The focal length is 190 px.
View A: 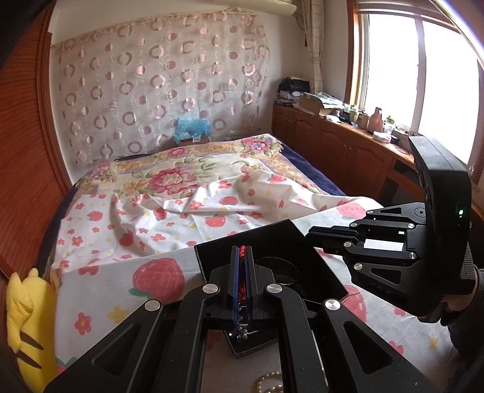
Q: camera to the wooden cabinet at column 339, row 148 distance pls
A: Close to 53.1 inches.
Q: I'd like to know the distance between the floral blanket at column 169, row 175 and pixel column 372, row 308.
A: Looks like 41.2 inches.
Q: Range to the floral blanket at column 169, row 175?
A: It's roughly 39.0 inches from the lens.
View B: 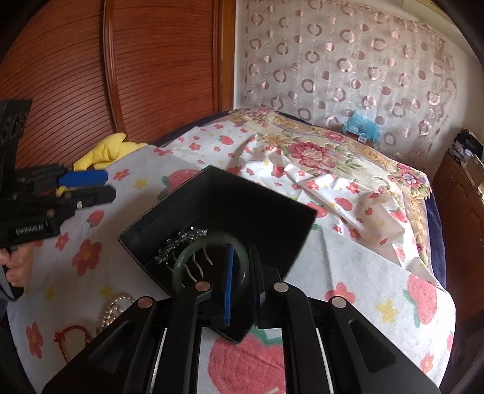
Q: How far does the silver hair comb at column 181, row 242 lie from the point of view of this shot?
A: That's 7.3 inches.
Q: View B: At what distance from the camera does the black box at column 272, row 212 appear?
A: It's 7.0 inches away.
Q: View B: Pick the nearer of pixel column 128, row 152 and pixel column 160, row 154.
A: Pixel column 160, row 154 is nearer the lens.
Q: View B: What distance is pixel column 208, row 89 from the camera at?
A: I'd say 41.0 inches.
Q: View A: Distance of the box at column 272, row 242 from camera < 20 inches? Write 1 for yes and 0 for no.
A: 1
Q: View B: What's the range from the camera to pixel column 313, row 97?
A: Pixel column 313, row 97 sits about 61.3 inches away.
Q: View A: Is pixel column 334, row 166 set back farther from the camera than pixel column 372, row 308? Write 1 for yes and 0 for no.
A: 1
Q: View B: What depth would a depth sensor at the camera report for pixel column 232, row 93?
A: Close to 77.3 inches.
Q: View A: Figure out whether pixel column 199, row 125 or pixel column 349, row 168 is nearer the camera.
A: Closer: pixel column 349, row 168
